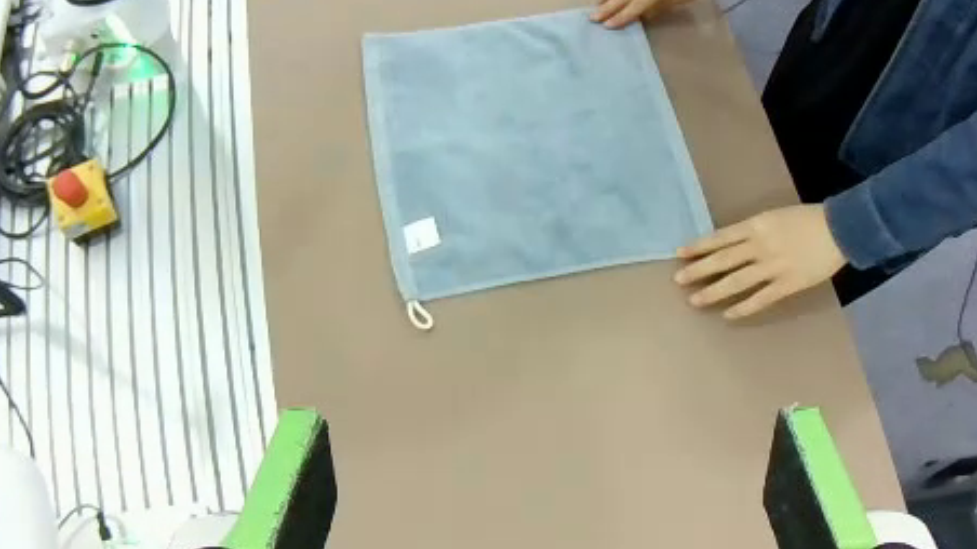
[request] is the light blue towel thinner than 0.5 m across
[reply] Yep.
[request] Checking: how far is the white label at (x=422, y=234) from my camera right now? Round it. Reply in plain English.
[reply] The camera sees the white label at (x=422, y=234) at a depth of 0.80 m.
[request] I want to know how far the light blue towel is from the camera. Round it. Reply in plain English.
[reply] The light blue towel is at a depth of 0.86 m.
